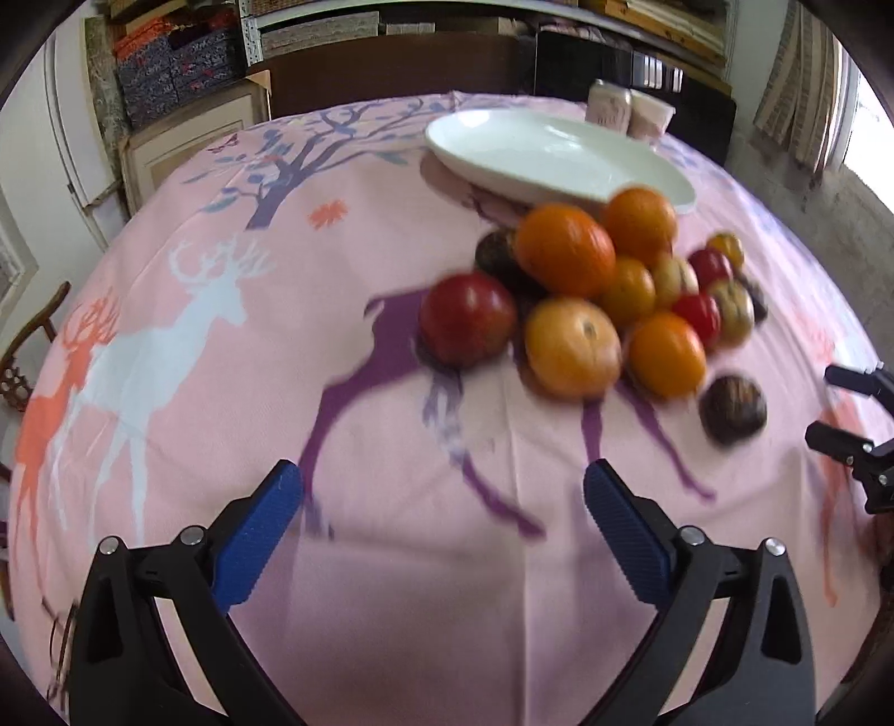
> From this vantage point, how far off is the empty white plate?
A. 4 inches
B. 19 inches
C. 7 inches
D. 12 inches
D
> Could a parallel gripper set to 1 inch close around the red apple?
A. Yes
B. No
B
> What's the depth of the red apple in this frame?
A. 2 inches
B. 3 inches
C. 1 inch
D. 5 inches
D
> Estimate the distance from the camera to the pink deer-print tablecloth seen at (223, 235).
A. 3 inches
B. 5 inches
C. 9 inches
C
